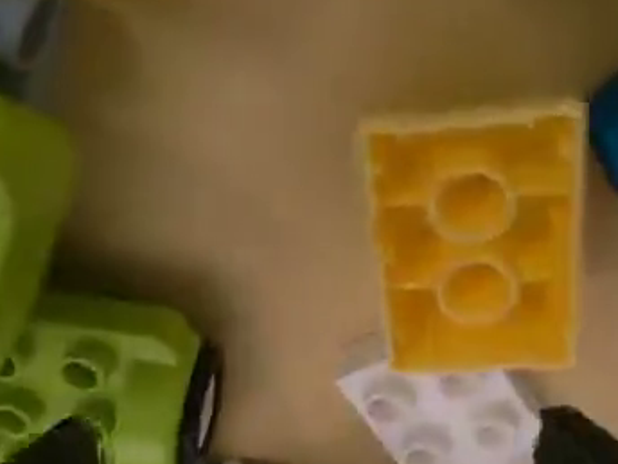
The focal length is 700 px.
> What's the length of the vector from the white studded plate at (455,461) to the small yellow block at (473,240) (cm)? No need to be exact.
7
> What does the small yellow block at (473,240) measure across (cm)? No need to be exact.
3
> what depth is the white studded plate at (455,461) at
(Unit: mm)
157
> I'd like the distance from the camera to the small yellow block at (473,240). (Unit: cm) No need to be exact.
12
